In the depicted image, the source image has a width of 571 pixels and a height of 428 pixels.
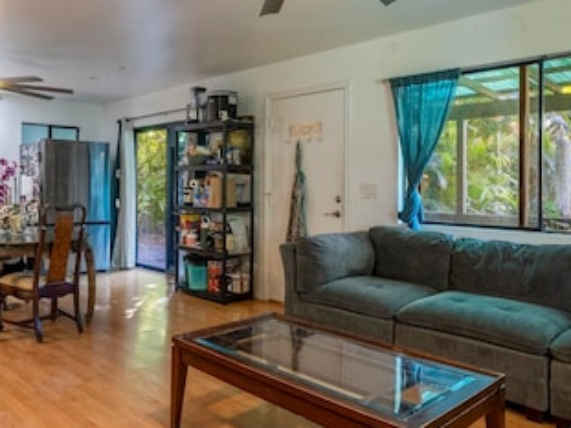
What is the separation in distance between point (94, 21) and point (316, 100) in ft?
6.94

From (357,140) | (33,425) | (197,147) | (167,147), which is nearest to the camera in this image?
(33,425)

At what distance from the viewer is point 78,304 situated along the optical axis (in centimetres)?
409

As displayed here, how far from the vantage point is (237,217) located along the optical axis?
5.42 m

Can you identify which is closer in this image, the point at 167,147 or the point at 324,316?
the point at 324,316

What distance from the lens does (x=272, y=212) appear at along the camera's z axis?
5.34 metres

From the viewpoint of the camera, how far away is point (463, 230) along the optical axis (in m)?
4.10

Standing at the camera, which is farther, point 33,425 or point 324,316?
point 324,316

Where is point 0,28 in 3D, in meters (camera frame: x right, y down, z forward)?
(-2.19, -1.42, 3.76)

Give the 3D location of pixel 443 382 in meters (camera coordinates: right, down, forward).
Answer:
(0.62, 0.68, 2.23)

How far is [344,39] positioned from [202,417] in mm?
3153

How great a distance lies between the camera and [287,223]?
17.0ft

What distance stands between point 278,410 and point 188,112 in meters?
3.58

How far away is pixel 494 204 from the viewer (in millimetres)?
3995

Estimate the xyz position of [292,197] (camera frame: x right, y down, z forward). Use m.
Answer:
(0.05, -0.17, 5.10)

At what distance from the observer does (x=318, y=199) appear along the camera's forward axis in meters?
4.94

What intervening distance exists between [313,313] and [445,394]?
5.77 feet

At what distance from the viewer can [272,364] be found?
7.66 feet

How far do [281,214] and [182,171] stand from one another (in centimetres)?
123

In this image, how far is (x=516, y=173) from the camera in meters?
3.87

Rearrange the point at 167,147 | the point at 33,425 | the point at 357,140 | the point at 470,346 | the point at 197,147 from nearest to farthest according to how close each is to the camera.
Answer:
1. the point at 33,425
2. the point at 470,346
3. the point at 357,140
4. the point at 197,147
5. the point at 167,147

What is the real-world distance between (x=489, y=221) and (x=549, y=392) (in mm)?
1462
